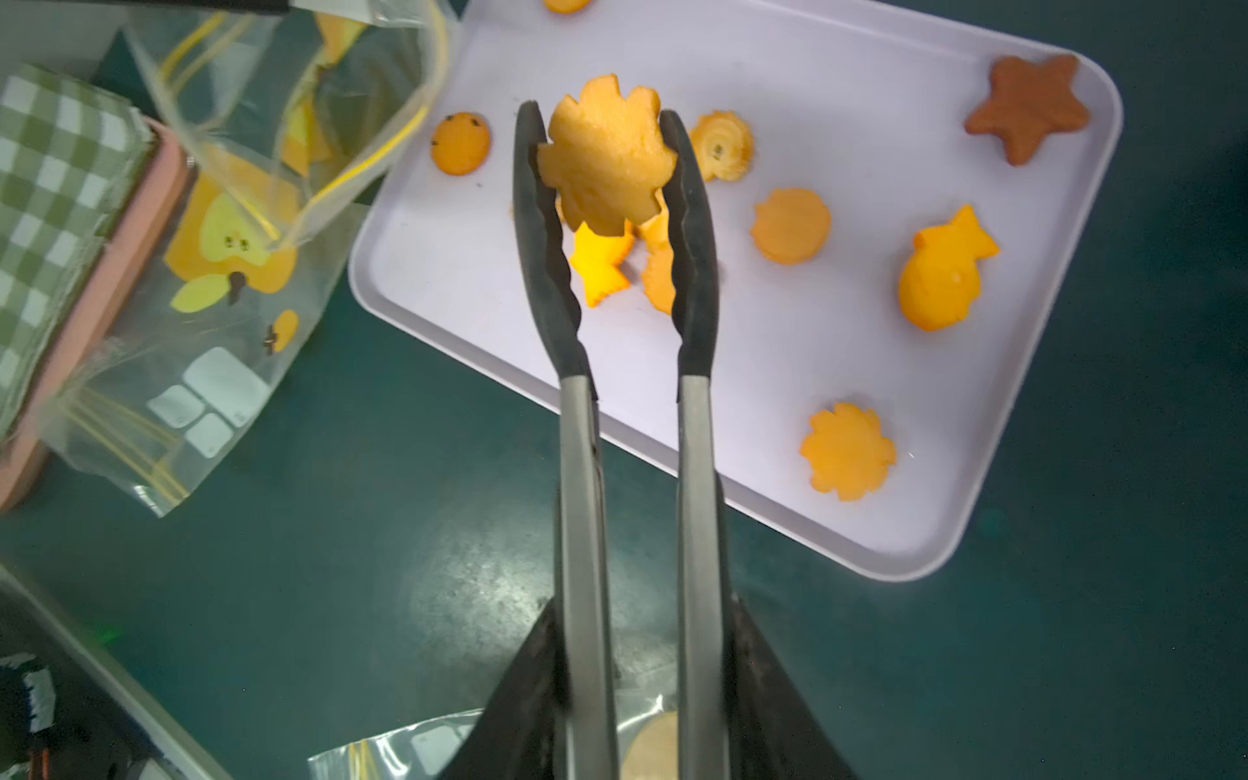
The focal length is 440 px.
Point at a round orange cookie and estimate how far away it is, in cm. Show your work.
Position in the image: (790, 231)
Opposite edges: (761, 251), (821, 200)
Apparent size = √((821 - 761)² + (251 - 200)²) = 79 px
True size ≈ 4.1 cm
Depth = focal length · true size / apparent size = 440 · 4.1 / 79 = 22.8 cm
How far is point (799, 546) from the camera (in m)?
0.229
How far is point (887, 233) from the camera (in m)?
0.241
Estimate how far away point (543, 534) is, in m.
0.255
